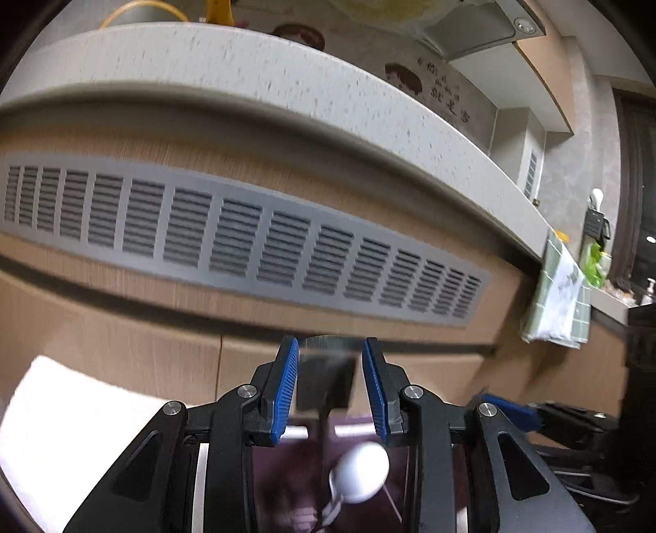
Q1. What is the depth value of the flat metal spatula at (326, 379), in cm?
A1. 11.8 centimetres

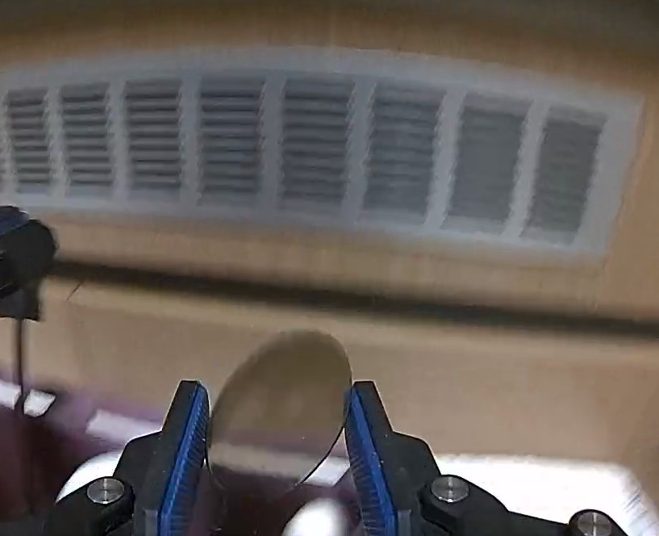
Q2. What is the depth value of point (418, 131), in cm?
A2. 20.2 centimetres

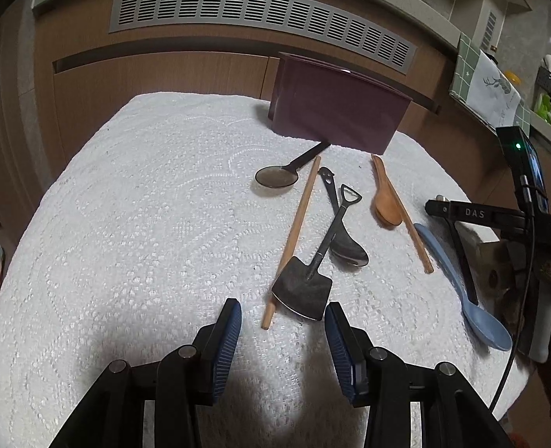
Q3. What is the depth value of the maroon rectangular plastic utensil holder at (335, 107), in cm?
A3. 27.5 centimetres

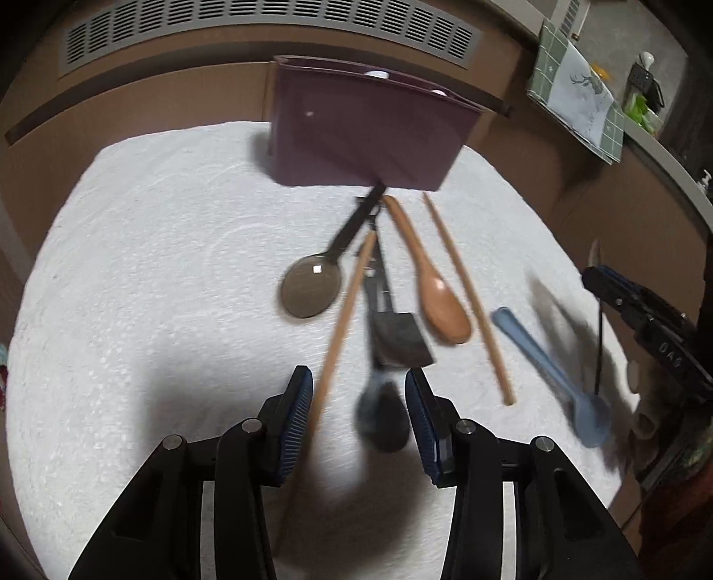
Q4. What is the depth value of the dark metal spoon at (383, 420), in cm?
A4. 12.6 centimetres

